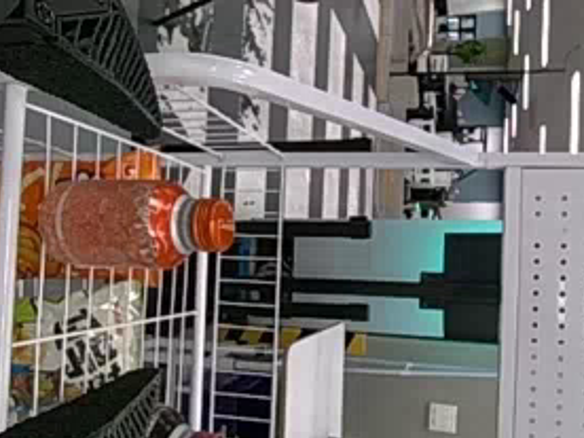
The breadth of the orange bottle is about 6.1 centimeters.
From where the picture was taken, the orange bottle is about 31.1 centimeters away.
The maximum extent of the orange bottle is roughly 13.4 centimeters.
